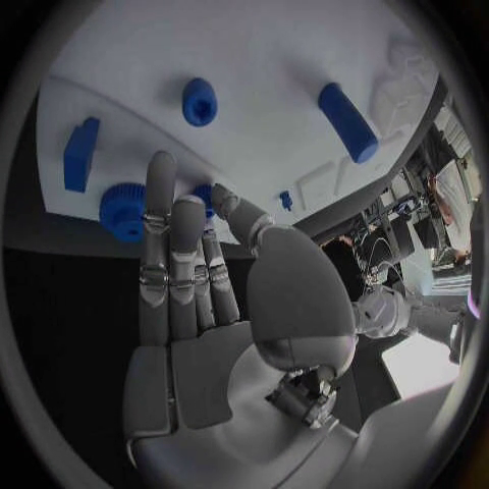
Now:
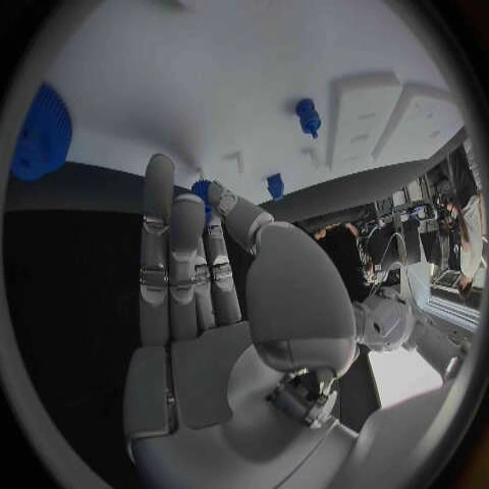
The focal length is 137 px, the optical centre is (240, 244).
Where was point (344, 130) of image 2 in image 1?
[308, 195]
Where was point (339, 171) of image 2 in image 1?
[314, 210]
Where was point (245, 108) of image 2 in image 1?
[254, 202]
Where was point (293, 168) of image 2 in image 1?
[282, 218]
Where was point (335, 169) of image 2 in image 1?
[311, 210]
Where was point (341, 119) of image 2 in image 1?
[305, 192]
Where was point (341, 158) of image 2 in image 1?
[312, 204]
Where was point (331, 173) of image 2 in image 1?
[309, 212]
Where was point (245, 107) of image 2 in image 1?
[254, 202]
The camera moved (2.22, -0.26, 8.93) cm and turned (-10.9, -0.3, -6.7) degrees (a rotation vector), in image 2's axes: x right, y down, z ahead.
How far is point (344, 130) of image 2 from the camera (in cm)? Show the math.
Match in image 1: (308, 195)
Lens distortion: too large to triangulate
Estimated depth ≈ 8.0 cm
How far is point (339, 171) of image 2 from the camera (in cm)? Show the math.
Match in image 1: (314, 210)
Lens distortion: too large to triangulate
Estimated depth ≈ 15.9 cm
